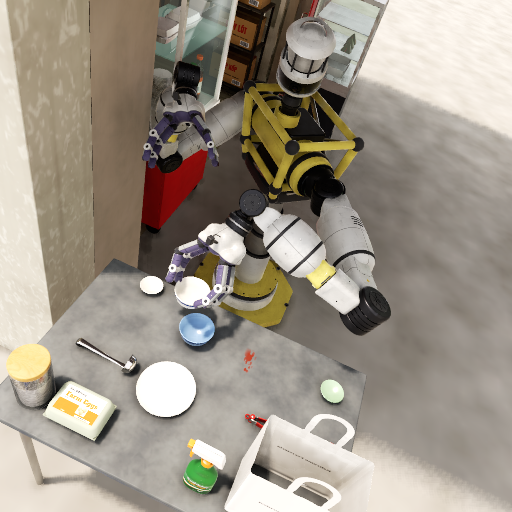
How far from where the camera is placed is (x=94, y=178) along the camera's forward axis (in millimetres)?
1558

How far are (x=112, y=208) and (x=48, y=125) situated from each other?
623 millimetres

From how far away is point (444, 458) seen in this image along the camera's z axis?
220.7cm

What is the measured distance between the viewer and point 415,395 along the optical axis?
7.929 feet

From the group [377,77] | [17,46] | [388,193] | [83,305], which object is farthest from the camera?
[377,77]

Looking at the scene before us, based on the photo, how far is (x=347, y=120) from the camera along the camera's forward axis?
442.5 cm

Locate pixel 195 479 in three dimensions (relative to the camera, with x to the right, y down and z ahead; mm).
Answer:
(-151, 557, 1109)

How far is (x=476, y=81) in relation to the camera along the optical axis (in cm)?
618.5

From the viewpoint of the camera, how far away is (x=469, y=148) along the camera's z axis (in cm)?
467.6

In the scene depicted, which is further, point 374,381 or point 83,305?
point 374,381

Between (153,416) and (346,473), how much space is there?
551 mm

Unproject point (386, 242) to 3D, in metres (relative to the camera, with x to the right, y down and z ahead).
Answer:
(0.956, -0.099, 3.258)

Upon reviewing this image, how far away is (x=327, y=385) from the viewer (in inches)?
57.93

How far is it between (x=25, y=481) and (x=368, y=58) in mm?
5793

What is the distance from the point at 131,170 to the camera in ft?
5.965

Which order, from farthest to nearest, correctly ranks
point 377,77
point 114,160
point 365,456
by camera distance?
point 377,77
point 365,456
point 114,160

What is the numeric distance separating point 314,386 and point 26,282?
108.0 cm

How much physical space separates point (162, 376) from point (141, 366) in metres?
0.073

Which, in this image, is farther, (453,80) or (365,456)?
(453,80)

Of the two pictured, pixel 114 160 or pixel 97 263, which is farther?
pixel 97 263

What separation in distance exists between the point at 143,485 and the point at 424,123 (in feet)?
15.429

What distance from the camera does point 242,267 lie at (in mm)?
2384

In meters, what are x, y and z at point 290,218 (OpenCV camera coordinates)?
(0.101, -0.110, 1.304)
